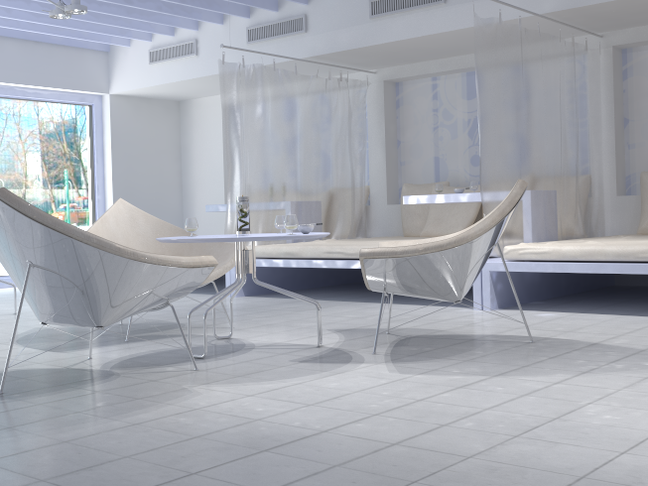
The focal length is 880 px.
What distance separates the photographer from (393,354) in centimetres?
387

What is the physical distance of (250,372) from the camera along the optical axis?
352 cm

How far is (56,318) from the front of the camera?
3.47 m

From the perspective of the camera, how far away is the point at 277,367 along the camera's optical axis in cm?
362

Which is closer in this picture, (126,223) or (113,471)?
(113,471)

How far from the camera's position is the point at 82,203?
442 inches

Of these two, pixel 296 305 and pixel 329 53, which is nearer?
pixel 296 305

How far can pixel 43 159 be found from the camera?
1078 cm

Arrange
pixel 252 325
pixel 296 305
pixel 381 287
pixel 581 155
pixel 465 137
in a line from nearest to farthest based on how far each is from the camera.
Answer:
pixel 381 287 < pixel 252 325 < pixel 296 305 < pixel 581 155 < pixel 465 137

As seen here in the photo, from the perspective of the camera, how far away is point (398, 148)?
335 inches

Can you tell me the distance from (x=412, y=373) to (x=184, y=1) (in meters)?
4.99

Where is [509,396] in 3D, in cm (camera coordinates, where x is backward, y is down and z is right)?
(-295, 51, 61)

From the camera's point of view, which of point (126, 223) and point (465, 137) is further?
point (465, 137)

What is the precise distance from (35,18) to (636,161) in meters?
5.36

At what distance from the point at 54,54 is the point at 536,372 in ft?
22.9

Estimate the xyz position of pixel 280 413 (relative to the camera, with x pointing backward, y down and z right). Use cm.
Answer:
(-278, 53, -14)

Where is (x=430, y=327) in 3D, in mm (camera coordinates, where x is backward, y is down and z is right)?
(-4738, 453, 567)

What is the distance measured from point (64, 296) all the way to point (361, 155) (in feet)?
16.9

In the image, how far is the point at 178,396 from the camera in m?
3.08

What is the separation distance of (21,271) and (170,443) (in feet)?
4.27

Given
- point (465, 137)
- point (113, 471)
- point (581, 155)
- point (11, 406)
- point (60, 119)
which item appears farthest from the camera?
point (60, 119)

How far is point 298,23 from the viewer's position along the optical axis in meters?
7.65

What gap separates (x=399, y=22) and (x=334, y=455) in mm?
5294
